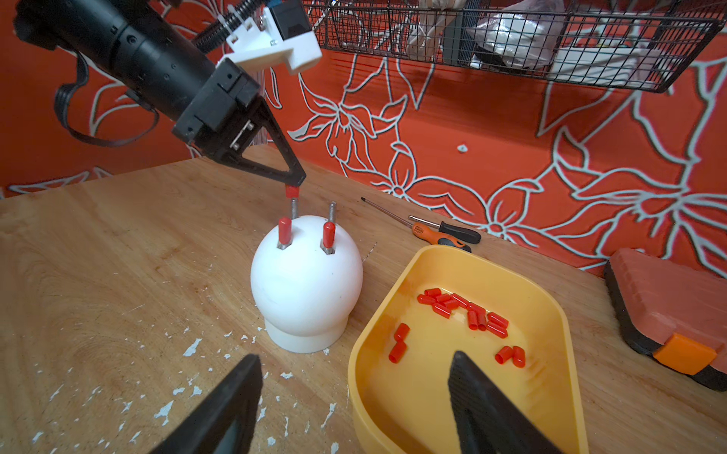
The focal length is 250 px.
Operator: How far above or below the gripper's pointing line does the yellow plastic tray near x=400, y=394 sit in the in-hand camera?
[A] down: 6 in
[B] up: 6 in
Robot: [A] down: 6 in
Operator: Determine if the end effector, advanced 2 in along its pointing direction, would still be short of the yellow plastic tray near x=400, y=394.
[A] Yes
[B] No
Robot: [A] Yes
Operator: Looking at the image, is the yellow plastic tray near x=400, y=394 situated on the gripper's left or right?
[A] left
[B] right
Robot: [B] right
